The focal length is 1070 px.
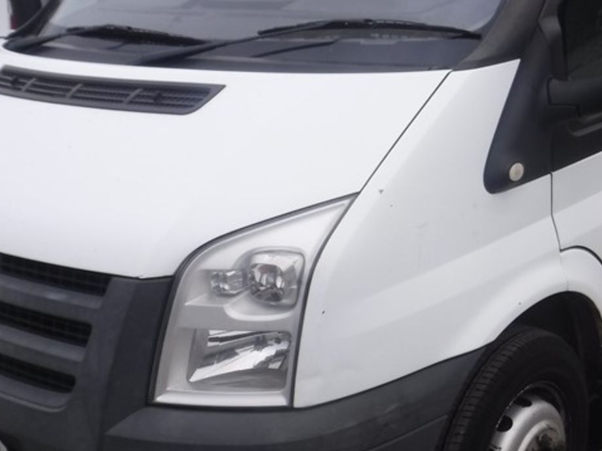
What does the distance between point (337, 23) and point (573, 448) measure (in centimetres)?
141

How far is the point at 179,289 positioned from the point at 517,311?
887 mm

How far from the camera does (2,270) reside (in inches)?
103

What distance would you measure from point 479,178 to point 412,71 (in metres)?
0.31

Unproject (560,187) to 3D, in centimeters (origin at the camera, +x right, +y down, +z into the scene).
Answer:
(71, -10, 287)

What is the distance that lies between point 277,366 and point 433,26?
1.02 meters

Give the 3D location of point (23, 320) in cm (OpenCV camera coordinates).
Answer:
(-64, 22, 257)

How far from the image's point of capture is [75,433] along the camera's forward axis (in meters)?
2.43

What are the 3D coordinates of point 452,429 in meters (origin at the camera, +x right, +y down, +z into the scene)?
(0.38, 0.50, 2.63)

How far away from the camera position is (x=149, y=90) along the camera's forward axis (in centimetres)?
281

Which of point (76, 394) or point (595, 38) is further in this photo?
point (595, 38)

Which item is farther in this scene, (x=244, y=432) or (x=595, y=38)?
(x=595, y=38)

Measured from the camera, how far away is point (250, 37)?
296 cm

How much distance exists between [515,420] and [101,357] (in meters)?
1.12

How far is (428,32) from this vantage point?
276 centimetres

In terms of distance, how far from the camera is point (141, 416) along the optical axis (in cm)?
237

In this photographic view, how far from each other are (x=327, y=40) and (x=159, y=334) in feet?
3.14

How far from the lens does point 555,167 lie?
2829 millimetres

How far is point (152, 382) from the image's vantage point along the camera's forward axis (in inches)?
93.0

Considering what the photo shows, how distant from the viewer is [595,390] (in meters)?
3.26
